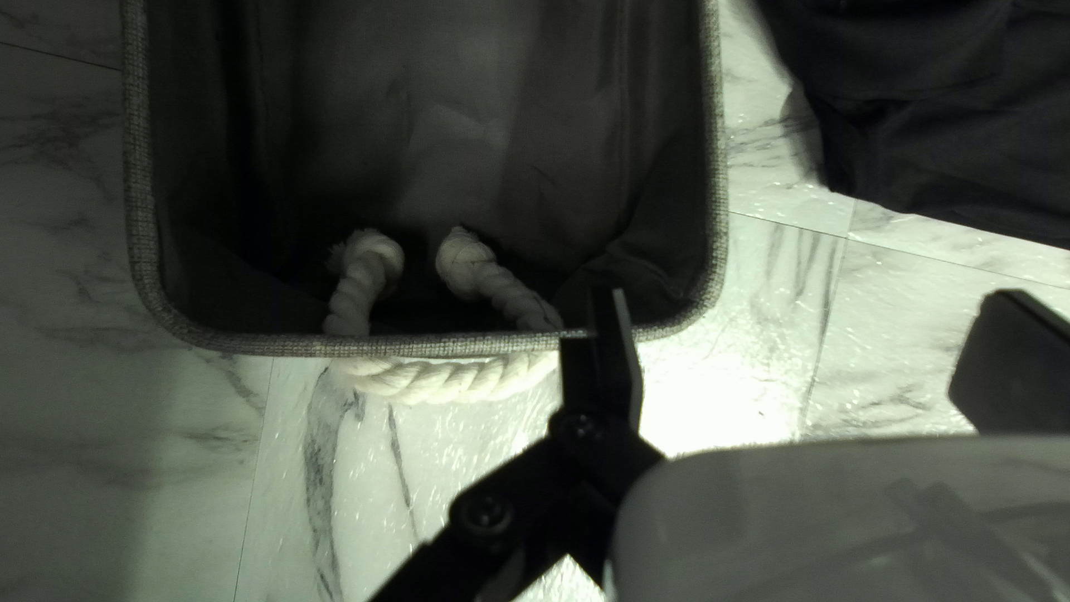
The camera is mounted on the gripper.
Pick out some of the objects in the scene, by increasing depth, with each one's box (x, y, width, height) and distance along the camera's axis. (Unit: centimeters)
gray fabric storage bin: [123, 0, 604, 358], 32.3 cm
black cloth: [758, 0, 312, 249], 34.4 cm

